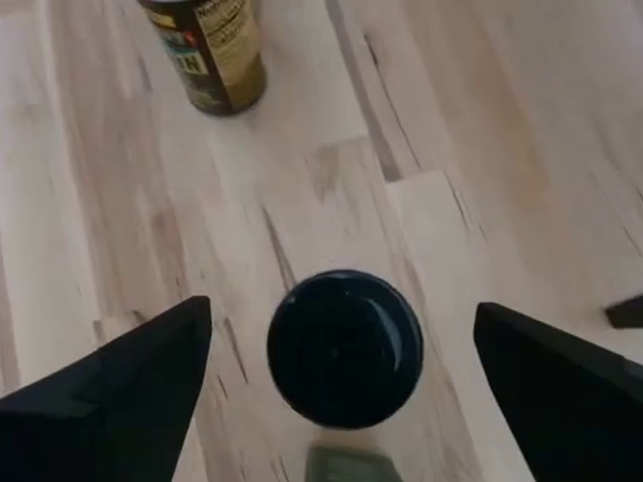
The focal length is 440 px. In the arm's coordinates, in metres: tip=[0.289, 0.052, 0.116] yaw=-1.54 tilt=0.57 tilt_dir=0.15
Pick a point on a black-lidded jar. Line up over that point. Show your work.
Black-lidded jar: at (205, 27)
Spot straight below the gripper: (346, 321)
Error right in the image ~ -0.056 m
Error up in the image ~ 0.122 m
Image right, in the arm's axes = (cos(yaw), sin(yaw)) = (cos(-1.54), sin(-1.54)) = (0.031, -1.000)
Image up, in the arm's axes = (-sin(yaw), cos(yaw)) = (1.000, 0.031)
Move = error right * image right + error up * image up = -0.056 * (0.031, -1.000) + 0.122 * (1.000, 0.031) = (0.120, 0.060) m
New position = tip + move = (0.289, 0.052) + (0.120, 0.060) = (0.409, 0.112) m
Distance to move = sqrt(0.120**2 + 0.060**2) = 0.134 m
Lined up before moving (within 0.02 m)? 0.134 >= 0.02, so no
